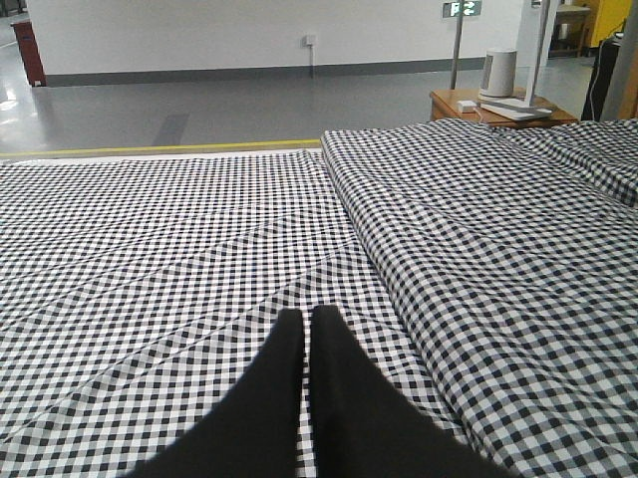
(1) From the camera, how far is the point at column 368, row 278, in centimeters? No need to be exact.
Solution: Approximately 90 cm.
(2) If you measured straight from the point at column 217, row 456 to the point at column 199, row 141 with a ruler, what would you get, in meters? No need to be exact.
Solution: I'd say 3.26 m.
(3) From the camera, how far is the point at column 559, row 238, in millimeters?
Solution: Looks like 836 mm.
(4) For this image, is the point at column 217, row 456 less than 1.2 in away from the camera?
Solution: No
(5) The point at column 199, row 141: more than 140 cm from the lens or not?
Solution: Yes
